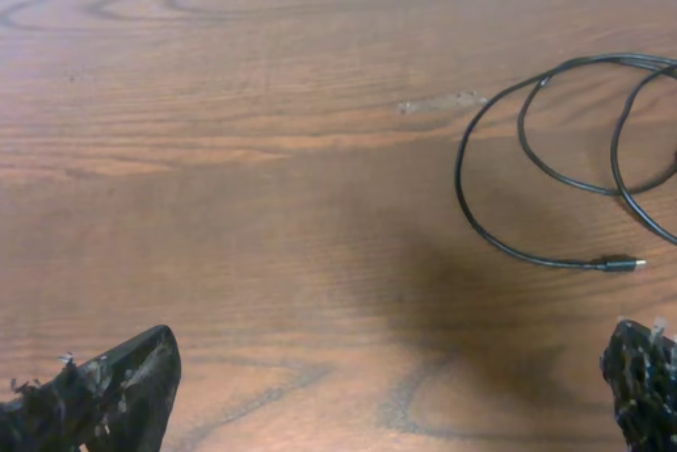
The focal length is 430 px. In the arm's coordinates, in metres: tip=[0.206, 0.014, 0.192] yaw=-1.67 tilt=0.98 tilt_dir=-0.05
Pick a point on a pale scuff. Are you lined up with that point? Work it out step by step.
Pale scuff: pixel (440, 104)
Going straight down, the gripper lands at: (407, 436)
Offset right in the picture ≈ 0.036 m
Offset up in the picture ≈ 0.273 m
Picture right, in the arm's axes = (cos(yaw), sin(yaw)) = (cos(-1.67), sin(-1.67)) = (-0.099, -0.995)
Picture up, in the arm's axes = (-sin(yaw), cos(yaw)) = (0.995, -0.099)
Move = offset right · picture right + offset up · picture up = 0.036 · (-0.099, -0.995) + 0.273 · (0.995, -0.099) = (0.268, -0.063) m
Goal = tip + move = (0.206, 0.014) + (0.268, -0.063) = (0.474, -0.049) m
Length of the move = √(0.268² + (-0.063)²) = 0.275 m
Lined up (within 0.02 m)? 0.275 ≥ 0.02, so no
